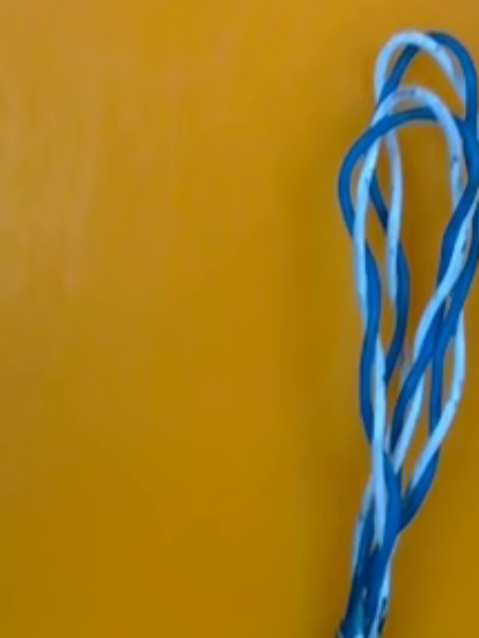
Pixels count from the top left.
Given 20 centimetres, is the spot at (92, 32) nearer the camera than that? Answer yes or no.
yes

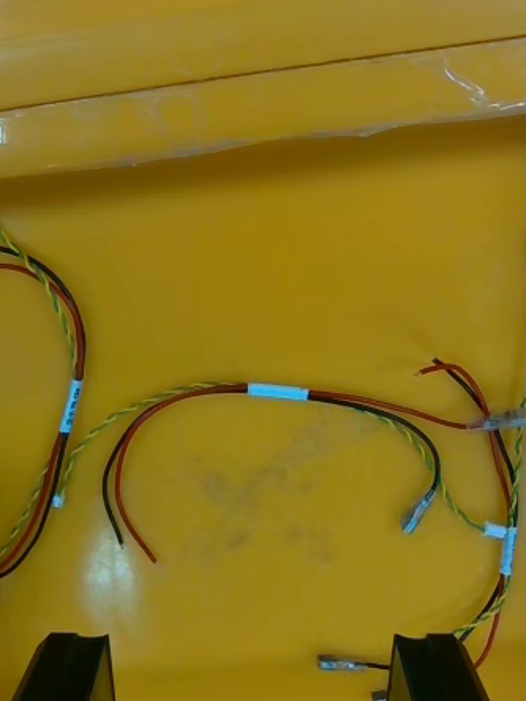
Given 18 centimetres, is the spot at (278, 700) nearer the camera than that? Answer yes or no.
no

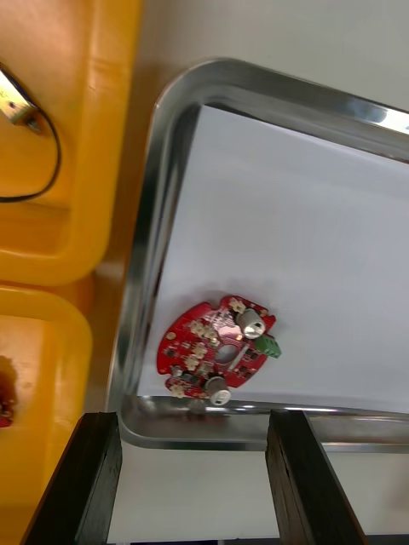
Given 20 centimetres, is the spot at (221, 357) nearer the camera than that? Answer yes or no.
no

